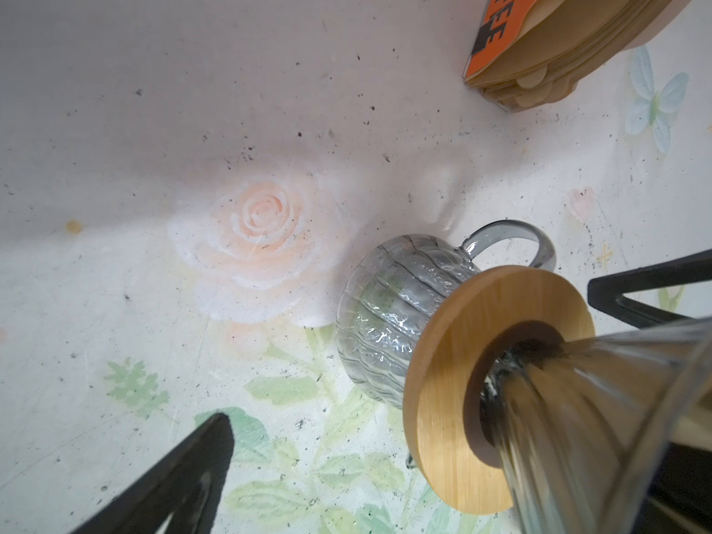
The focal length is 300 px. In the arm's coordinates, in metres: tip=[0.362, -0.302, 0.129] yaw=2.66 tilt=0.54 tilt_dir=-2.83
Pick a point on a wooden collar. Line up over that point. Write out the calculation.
Wooden collar: at (447, 372)
Where the gripper would land: (310, 325)
Gap right in the image ≈ 0.030 m
Gap up in the image ≈ 0.010 m, after correcting for the viewing angle (in raw pixels, the point is below the landing spot)
Image right, in the arm's axes = (cos(yaw), sin(yaw)) = (cos(2.66), sin(2.66)) = (-0.886, 0.463)
Image up, in the arm's axes = (-sin(yaw), cos(yaw)) = (-0.463, -0.886)
Move = gap right × image right + gap up × image up = 0.030 × (-0.886, 0.463) + 0.010 × (-0.463, -0.886) = (-0.031, 0.005) m
New position = tip + move = (0.362, -0.302) + (-0.031, 0.005) = (0.331, -0.297) m
Length of the move = √((-0.031)² + 0.005²) = 0.031 m
Lined up before the move (within 0.02 m)? 0.031 ≥ 0.02, so no
